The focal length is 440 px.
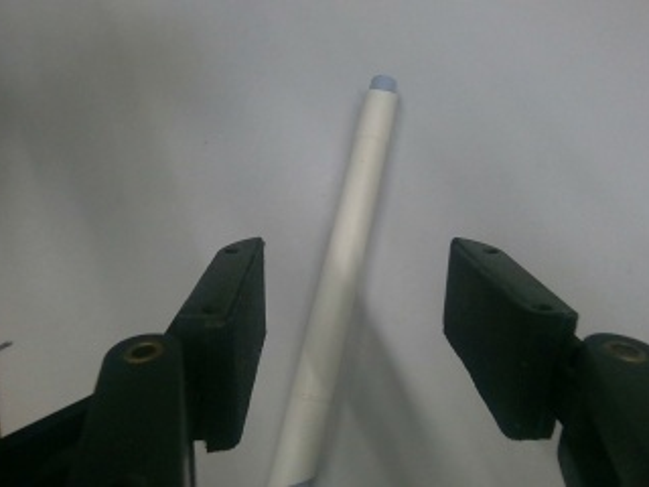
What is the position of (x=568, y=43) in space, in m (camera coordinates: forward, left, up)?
(0.183, -0.100, 0.082)

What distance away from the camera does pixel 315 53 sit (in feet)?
0.627

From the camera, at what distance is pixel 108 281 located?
0.162 m

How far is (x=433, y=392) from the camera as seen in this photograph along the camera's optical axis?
0.141m

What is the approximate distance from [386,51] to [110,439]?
7.18 inches

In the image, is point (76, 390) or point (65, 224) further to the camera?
point (65, 224)

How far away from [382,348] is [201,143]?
10.8 cm

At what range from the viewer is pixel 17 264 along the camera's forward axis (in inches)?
6.56

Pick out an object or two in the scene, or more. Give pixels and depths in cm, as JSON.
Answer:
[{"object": "white stick", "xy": [341, 272], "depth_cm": 14.6}]

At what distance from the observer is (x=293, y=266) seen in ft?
0.521

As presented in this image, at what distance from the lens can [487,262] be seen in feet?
0.279

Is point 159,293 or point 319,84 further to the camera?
point 319,84

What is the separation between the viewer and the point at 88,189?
0.577 feet

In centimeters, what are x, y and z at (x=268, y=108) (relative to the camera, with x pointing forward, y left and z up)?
(18.3, 2.3, 5.6)

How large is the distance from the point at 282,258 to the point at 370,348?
44mm

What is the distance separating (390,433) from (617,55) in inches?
6.72

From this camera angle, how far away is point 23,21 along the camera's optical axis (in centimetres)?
21.1
